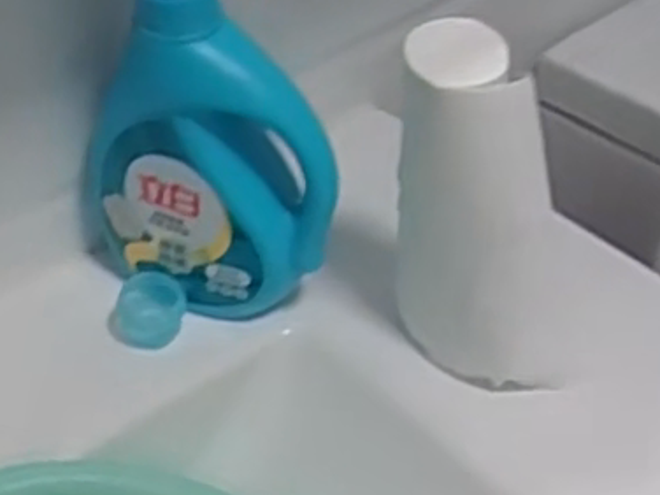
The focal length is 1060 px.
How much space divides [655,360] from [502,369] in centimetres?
8.2

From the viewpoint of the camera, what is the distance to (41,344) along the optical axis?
2.183 feet

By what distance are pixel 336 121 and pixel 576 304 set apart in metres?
0.290

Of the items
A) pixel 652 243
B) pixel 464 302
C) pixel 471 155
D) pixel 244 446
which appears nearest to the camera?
pixel 471 155

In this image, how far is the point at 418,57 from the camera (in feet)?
1.769

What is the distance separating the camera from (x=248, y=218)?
0.609 m

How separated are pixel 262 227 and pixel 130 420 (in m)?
0.157

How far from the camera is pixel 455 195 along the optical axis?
1.835 feet

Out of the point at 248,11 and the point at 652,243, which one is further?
the point at 652,243

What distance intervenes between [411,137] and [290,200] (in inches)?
3.23

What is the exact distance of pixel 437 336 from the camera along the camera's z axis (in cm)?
63.5

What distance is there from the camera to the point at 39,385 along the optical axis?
659mm

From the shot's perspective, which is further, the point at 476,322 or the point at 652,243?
the point at 652,243

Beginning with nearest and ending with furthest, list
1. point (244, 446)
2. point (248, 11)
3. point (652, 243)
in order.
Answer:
point (244, 446), point (248, 11), point (652, 243)

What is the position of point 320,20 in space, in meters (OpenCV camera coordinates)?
(-0.009, -0.174, 0.831)

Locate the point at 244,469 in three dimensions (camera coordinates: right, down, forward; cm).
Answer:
(-5.3, 13.9, 65.8)

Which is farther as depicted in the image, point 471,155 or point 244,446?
point 244,446

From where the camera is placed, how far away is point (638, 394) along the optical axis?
2.046 ft

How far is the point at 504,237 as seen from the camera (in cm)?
56.6

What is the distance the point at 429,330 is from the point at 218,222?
0.140 m

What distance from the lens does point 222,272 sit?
0.636 metres

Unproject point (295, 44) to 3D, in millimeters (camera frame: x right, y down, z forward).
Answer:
(-28, -155, 828)
